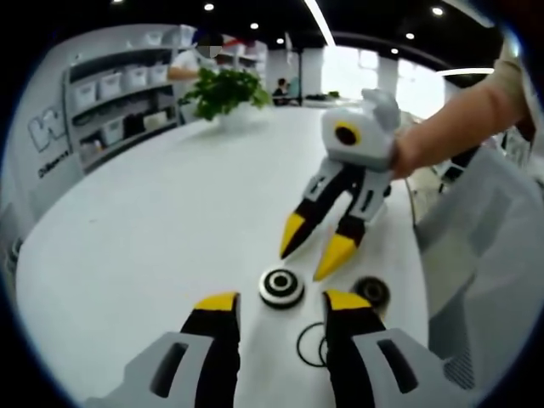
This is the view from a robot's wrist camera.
Input: need distance the potted plant at pixel [225, 89] to the wheel at pixel [282, 287]
Output: The estimated distance from the wheel at pixel [282, 287] to the potted plant at pixel [225, 89] is 68.2 centimetres.
Input: need distance the spot at [353, 62] to the spot at [306, 149]
Output: The estimated distance from the spot at [306, 149] to the spot at [353, 62] is 501.1 centimetres.
Input: need distance the spot at [362, 76] to the spot at [377, 312]
Output: The estimated distance from the spot at [377, 312] to the spot at [362, 76] is 532.0 centimetres.
Input: need distance the spot at [246, 286] to the spot at [175, 320]
Output: The estimated distance from the spot at [175, 320] to the spot at [246, 286] is 8.5 centimetres.
Input: Can you tell me whether the wheel at pixel [282, 287] or the potted plant at pixel [225, 89] is closer to the camera?
Output: Between the wheel at pixel [282, 287] and the potted plant at pixel [225, 89], the one more in the foreground is the wheel.
Input: Which is farther from the spot the photo was taken from, the spot at [353, 62] or the spot at [377, 312]?
Output: In terms of distance to the camera, between the spot at [353, 62] and the spot at [377, 312] the larger belongs to the spot at [353, 62].
Input: farther from camera: the spot at [246, 286] than the spot at [362, 76]?
Output: No.
Input: From this vantage point, how far off is the spot at [176, 192]?
Output: The spot at [176, 192] appears at a camera distance of 31.8 centimetres.
